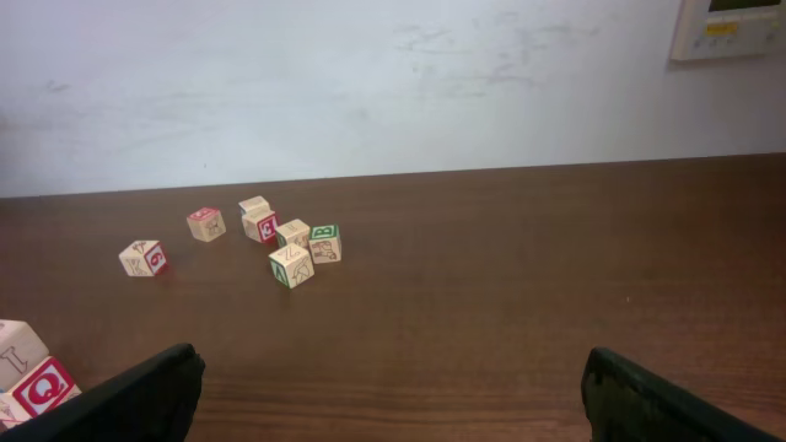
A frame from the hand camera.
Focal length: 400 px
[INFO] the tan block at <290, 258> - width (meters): 0.042
